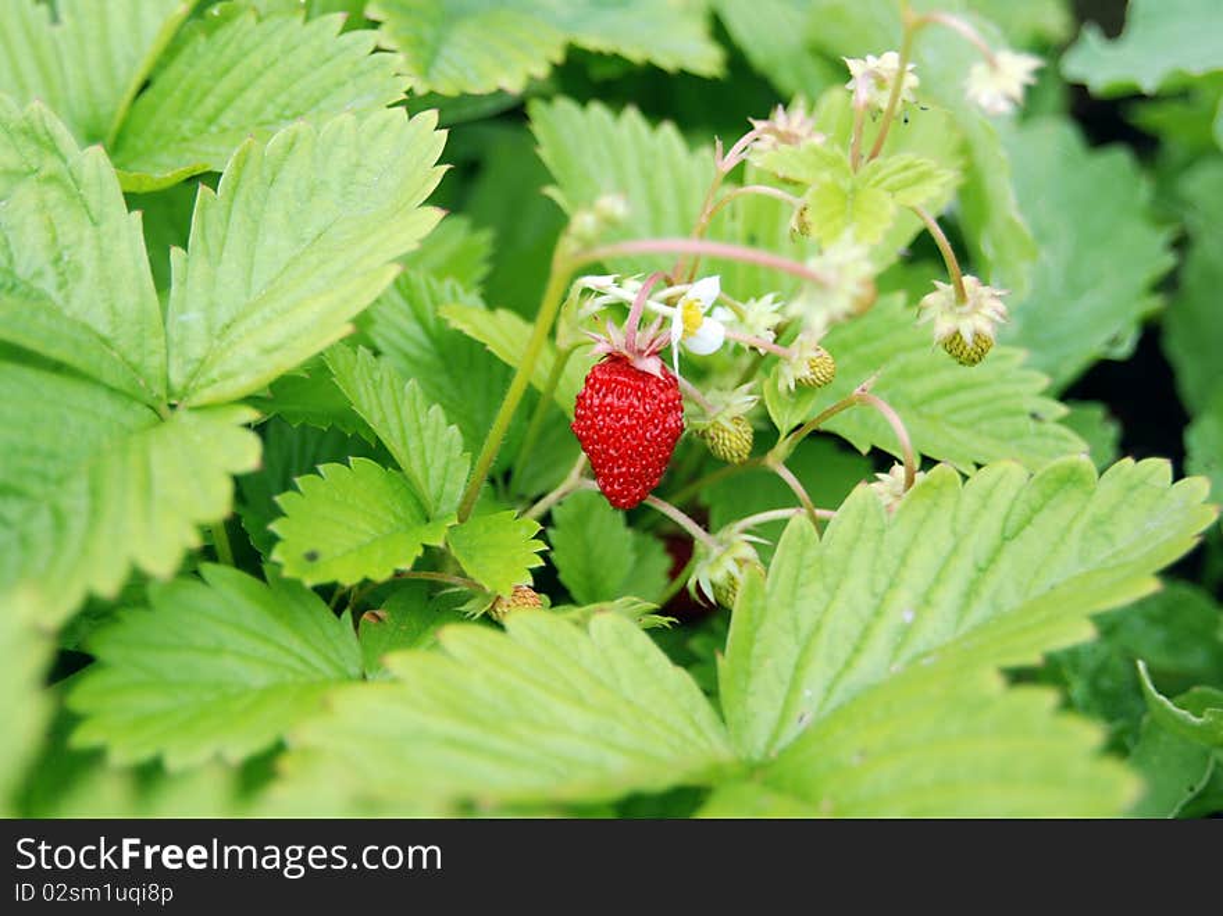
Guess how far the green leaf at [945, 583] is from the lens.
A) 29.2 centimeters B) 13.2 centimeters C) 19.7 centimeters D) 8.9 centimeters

C)

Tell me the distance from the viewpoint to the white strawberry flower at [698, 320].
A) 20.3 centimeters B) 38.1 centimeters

A)

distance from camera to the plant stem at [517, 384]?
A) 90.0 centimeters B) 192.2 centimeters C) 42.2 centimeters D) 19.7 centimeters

D)

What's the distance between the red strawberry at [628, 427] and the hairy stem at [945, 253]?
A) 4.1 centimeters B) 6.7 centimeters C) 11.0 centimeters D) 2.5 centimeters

A)

